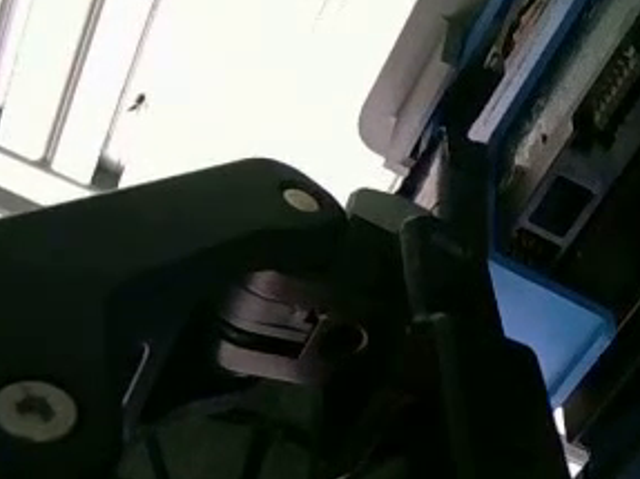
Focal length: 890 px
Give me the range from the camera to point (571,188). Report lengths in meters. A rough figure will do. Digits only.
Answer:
0.12
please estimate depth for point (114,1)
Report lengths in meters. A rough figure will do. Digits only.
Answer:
0.28
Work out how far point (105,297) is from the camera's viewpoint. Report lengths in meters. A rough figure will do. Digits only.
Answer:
0.08
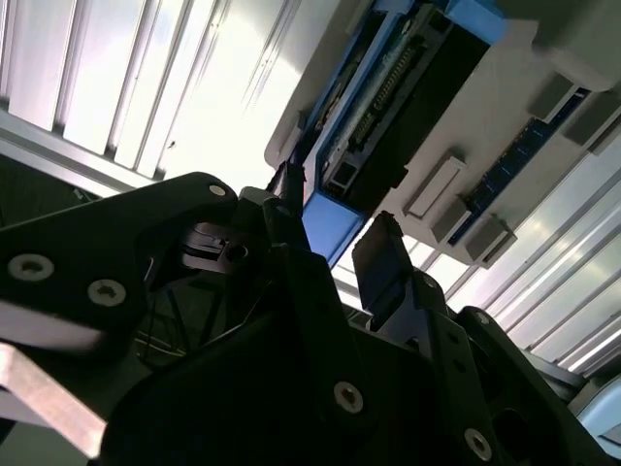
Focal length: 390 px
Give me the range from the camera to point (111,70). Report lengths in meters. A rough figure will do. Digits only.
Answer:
0.27
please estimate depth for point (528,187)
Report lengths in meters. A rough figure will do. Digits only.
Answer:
0.30
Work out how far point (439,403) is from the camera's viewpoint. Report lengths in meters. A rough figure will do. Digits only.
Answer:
0.07
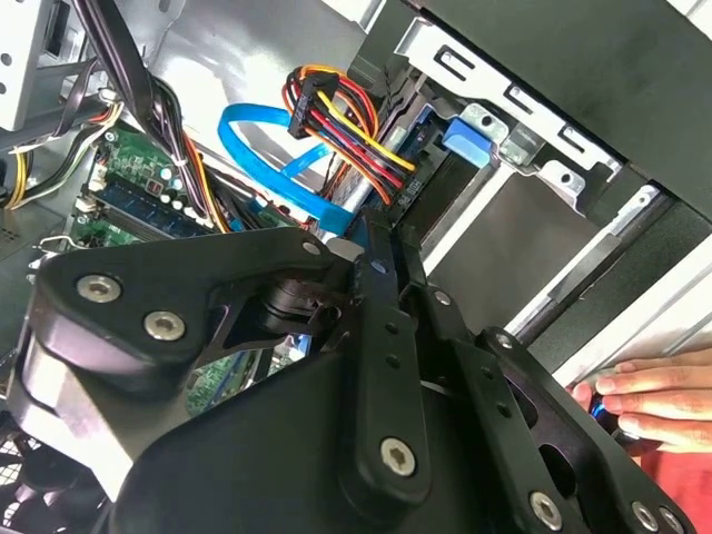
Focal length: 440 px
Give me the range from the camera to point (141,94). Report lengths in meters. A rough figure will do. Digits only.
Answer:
0.19
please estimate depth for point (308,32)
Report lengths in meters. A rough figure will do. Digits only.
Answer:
0.28
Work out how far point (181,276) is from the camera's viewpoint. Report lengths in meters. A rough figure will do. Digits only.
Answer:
0.08
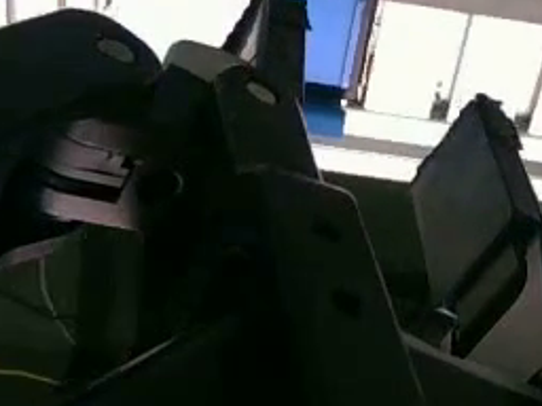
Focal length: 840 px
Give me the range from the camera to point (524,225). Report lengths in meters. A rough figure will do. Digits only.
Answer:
0.12
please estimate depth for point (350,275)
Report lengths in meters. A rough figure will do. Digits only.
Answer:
0.08
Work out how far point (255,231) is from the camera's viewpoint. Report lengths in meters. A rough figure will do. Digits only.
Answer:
0.09
